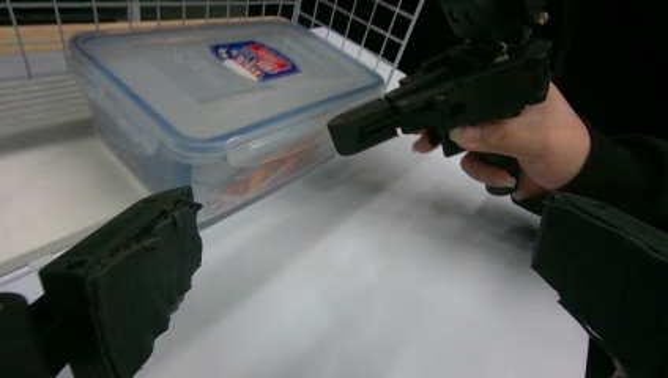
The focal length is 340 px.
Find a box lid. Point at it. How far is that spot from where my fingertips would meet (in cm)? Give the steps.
Where the fingertips would meet: pixel (363, 211), depth ~ 11.4 cm
Box lid: pixel (219, 79), depth ~ 21.3 cm
Forward = object depth - fingertip depth = 21.3 - 11.4 = 9.9 cm
Right of the fingertips ~ -8.1 cm
Down from the fingertips ~ -7.6 cm
Total distance = sqrt(forward**2 + right**2 + down**2) = sqrt(9.9**2 + (-8.1)**2 + (-7.6)**2) = 14.9 cm
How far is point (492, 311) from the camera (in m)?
0.25
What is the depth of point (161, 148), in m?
0.18
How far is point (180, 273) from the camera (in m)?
0.08
